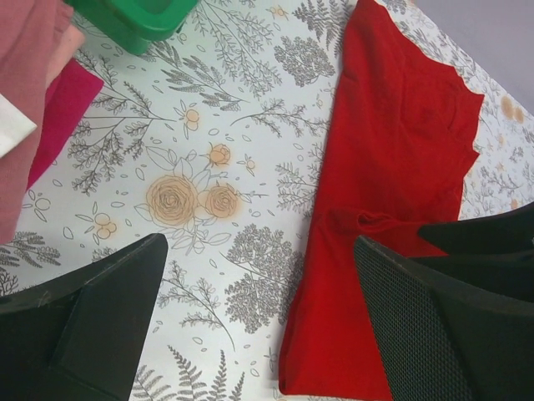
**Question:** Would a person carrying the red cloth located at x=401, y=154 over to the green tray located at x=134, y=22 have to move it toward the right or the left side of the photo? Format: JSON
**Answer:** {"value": "left"}

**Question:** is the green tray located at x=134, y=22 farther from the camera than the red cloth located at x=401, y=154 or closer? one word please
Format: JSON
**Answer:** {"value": "closer"}

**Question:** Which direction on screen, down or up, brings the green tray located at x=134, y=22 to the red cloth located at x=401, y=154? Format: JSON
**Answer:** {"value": "down"}

